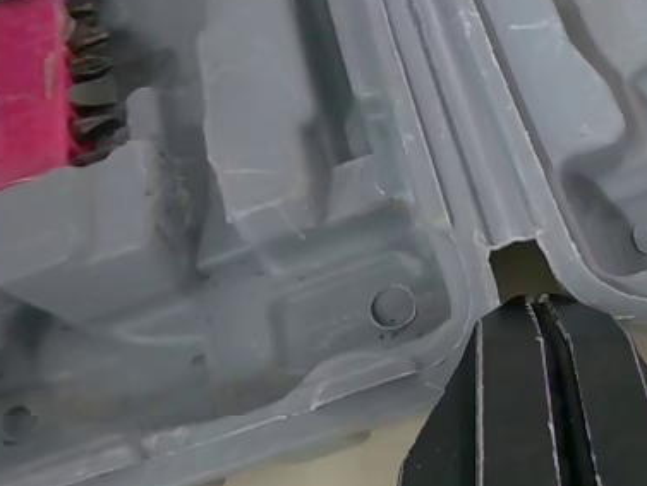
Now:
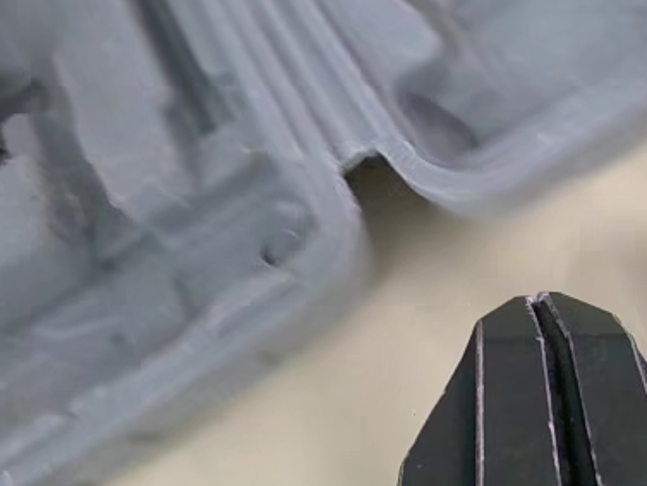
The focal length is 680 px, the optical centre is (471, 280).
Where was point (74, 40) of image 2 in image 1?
[222, 24]
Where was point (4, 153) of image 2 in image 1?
[123, 127]
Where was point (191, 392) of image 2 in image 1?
[272, 456]
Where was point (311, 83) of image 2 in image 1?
[474, 142]
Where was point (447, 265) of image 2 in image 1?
hidden
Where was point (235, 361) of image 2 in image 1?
[327, 436]
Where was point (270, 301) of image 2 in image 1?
[381, 383]
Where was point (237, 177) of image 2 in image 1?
[364, 217]
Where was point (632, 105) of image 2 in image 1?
out of view
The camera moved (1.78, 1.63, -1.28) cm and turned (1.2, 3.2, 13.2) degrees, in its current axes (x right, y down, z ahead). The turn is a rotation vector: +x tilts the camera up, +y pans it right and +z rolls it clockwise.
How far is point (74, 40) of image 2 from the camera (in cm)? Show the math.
Match in image 1: (222, 24)
Lens distortion: small
Corrected for the turn = (222, 24) rotated by (-1.2, -3.2, -13.2) degrees = (128, 103)
Disparity in y = 103 - 40 = 63 px
Pixels from centre = 103 - 280 = -177 px
Depth = (focal length * move down - pixels from centre * move ahead) / disparity = (680 * 1.63 - (-177) * (-1.28)) / 63 = (1108.4 - 226.56) / 63 = 881.84 / 63 = 14.0 cm
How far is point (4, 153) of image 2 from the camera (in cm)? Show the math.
Match in image 1: (123, 127)
Lens distortion: small
Corrected for the turn = (123, 127) rotated by (-1.2, -3.2, -13.2) degrees = (50, 227)
Disparity in y = 227 - 153 = 74 px
Pixels from centre = 227 - 280 = -53 px
Depth = (focal length * move down - pixels from centre * move ahead) / disparity = (680 * 1.63 - (-53) * (-1.28)) / 74 = (1108.4 - 67.84) / 74 = 1040.56 / 74 = 14.1 cm
